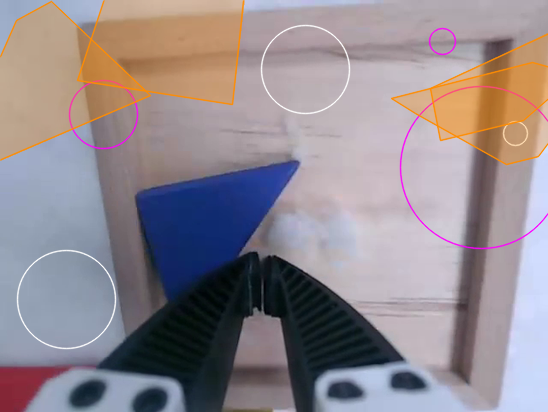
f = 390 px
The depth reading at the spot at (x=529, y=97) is 100 millimetres.
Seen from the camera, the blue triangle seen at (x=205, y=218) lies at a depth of 118 millimetres.
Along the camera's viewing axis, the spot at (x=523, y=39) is 97 millimetres out.
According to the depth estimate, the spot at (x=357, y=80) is 108 millimetres from the camera.
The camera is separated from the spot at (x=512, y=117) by 102 millimetres.
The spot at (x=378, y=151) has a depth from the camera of 111 millimetres.
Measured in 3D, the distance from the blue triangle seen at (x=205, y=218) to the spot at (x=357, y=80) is 60 millimetres.
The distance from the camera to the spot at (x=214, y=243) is 120 millimetres.
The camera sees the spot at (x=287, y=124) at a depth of 112 millimetres.
